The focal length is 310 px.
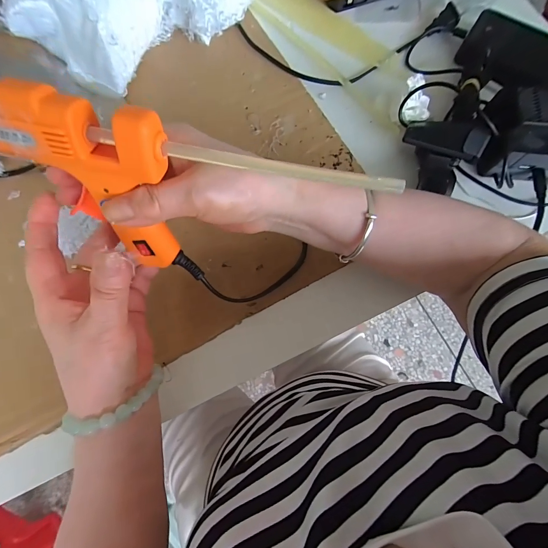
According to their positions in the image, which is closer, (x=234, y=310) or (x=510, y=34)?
(x=234, y=310)

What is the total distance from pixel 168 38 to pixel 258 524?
19.47 inches

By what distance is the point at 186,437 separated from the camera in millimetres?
436

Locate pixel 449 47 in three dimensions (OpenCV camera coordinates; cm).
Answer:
(21.8, -28.1, 38.0)

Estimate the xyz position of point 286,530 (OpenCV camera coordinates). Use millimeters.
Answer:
(7, 148, 177)

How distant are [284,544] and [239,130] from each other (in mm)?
361

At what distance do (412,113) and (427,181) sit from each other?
0.08m

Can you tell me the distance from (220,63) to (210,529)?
0.45m

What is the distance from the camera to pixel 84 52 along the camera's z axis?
331mm

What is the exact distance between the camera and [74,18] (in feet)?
1.03

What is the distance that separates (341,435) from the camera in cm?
21.6

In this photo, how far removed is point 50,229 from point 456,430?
0.29 meters

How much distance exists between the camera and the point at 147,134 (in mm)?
149

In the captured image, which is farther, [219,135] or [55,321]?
[219,135]

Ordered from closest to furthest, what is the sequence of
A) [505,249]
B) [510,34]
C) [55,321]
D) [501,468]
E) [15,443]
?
[501,468] < [55,321] < [505,249] < [15,443] < [510,34]

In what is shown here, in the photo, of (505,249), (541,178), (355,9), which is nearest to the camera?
(505,249)

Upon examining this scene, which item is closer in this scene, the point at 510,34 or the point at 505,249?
the point at 505,249

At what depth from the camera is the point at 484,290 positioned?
0.757 ft

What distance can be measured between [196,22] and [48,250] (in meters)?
0.32

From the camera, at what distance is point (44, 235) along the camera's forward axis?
200 millimetres

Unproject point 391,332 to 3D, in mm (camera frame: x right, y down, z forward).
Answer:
(407, 203, 1063)

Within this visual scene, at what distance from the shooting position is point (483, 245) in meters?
0.23

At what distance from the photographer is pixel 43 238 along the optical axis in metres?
0.20
